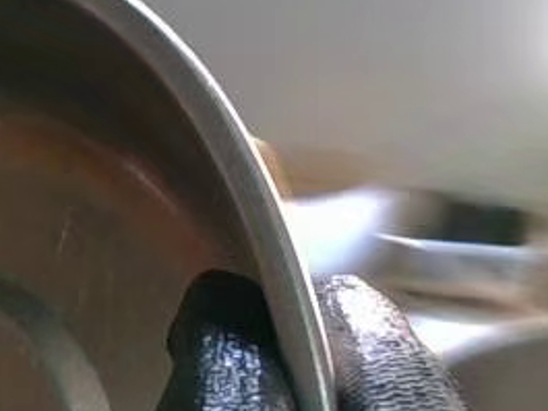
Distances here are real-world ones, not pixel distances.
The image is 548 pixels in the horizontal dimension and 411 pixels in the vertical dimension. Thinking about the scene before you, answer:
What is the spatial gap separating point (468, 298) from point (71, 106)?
336mm

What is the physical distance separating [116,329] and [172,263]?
1.4 cm

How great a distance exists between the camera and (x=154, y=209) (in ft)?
0.43

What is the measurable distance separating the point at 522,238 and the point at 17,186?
0.37 metres

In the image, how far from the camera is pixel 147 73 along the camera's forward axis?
9.9 cm

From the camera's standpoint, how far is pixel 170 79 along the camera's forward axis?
92 mm

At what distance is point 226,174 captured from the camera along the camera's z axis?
0.08 metres

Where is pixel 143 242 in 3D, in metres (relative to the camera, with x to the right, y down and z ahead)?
(-0.021, 0.006, 0.132)

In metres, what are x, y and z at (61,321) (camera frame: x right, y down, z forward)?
(-0.035, 0.019, 0.136)

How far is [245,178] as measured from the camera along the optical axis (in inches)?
3.25

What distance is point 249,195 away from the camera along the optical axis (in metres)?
0.08

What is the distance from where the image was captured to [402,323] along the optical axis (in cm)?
8.3

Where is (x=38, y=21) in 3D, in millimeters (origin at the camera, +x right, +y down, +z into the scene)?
(-34, -26, 118)

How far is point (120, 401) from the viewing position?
126 millimetres

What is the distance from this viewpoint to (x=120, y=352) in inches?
5.06
